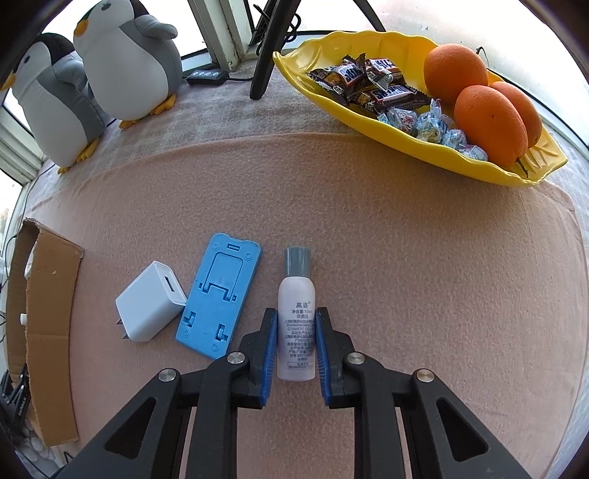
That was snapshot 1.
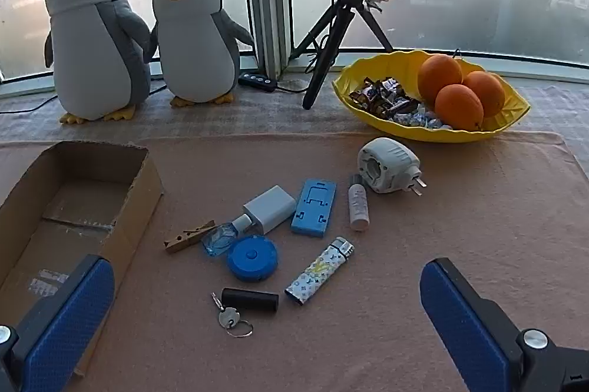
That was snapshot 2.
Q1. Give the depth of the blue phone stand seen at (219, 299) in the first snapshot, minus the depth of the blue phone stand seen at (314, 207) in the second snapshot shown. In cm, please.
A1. -26.2

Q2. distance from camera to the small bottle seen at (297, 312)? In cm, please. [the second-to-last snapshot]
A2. 10.9

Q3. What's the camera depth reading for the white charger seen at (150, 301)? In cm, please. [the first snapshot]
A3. 11.8

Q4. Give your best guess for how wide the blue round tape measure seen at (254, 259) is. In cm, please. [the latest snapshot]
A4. 5.0

